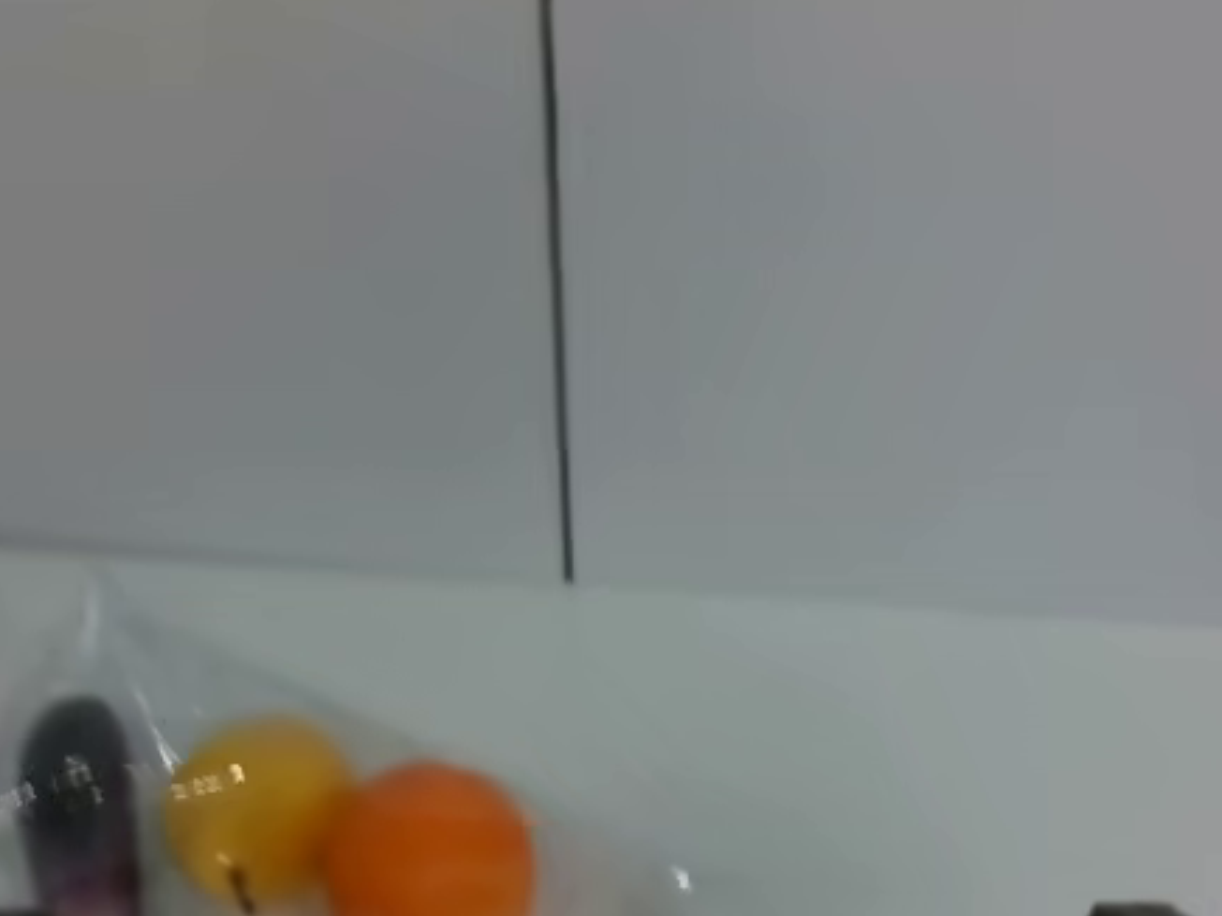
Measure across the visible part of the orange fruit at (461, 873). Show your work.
Physical size ≈ 7.5 cm
Edge pixels: (324, 873), (535, 873)
Size in pixels = 535 - 324 = 211 px
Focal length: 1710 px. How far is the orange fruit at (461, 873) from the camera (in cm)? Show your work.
Distance from the camera = focal length × physical size / size in pixels = 1710 × 7.5 / 211 = 60.8 cm
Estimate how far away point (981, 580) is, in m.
0.761
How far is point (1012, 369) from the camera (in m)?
0.681
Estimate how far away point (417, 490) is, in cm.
77.3
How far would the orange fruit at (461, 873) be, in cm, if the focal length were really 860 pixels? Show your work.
Distance from the camera = focal length × physical size / size in pixels = 860 × 7.5 / 211 = 30.6 cm
